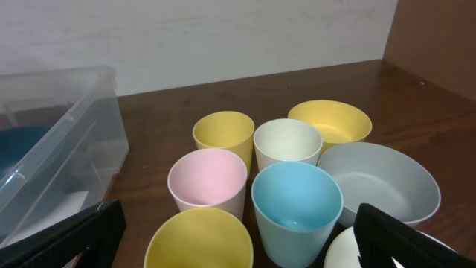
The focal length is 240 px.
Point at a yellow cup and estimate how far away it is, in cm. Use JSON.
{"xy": [202, 239], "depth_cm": 21.1}
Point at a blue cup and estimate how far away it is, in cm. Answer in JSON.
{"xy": [296, 193], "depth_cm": 25.1}
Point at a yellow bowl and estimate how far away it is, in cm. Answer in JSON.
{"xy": [224, 130], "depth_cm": 33.4}
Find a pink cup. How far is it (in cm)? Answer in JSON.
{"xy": [209, 173], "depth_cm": 27.5}
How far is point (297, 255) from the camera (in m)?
0.20
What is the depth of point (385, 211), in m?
0.28
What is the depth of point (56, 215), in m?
0.23
